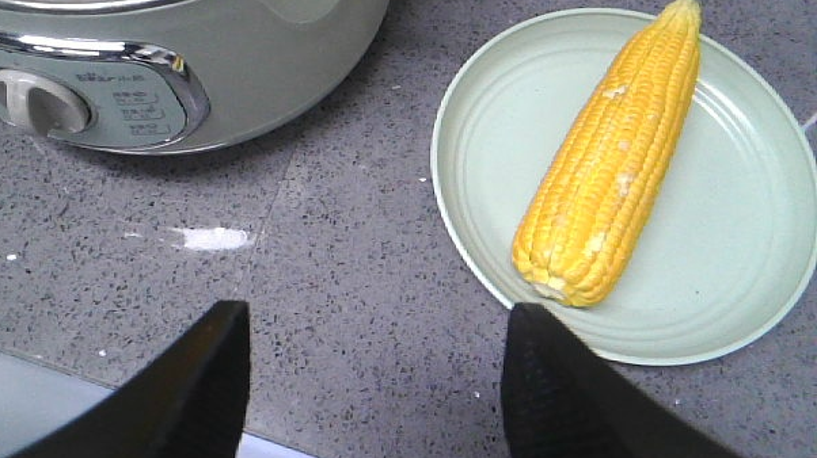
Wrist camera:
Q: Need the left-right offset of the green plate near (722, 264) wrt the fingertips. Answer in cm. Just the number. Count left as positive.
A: -17
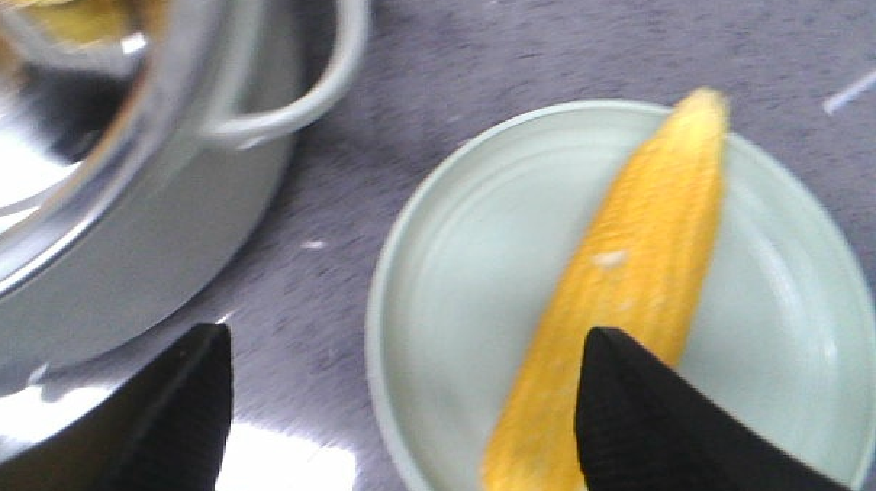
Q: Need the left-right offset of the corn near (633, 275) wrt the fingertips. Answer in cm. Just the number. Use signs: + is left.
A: -8
